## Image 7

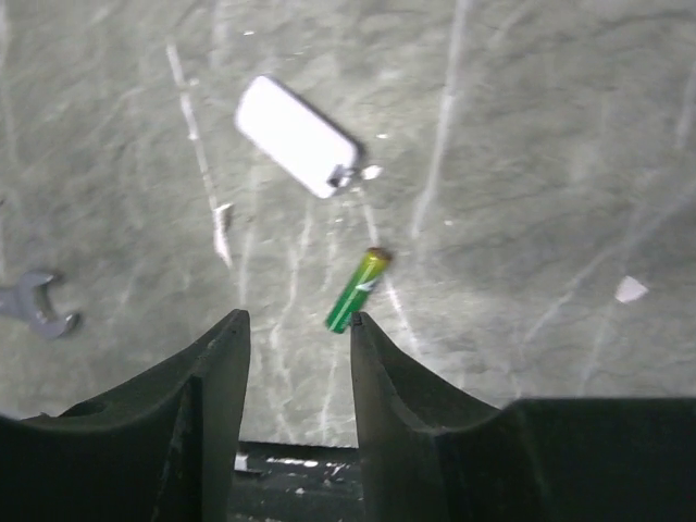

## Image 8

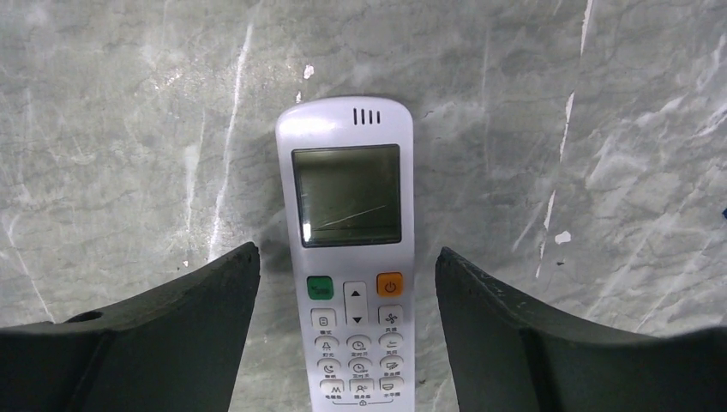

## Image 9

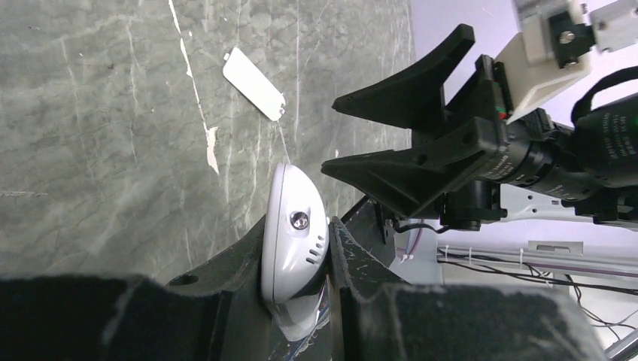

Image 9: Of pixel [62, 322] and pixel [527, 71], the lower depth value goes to pixel [62, 322].
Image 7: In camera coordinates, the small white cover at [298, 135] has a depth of 0.20 m.
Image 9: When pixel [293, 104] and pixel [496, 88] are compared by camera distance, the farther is pixel [293, 104].
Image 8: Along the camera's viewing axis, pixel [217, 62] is 0.13 m out.
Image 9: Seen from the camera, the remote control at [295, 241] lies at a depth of 0.09 m.
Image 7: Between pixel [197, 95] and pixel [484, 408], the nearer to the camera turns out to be pixel [484, 408].
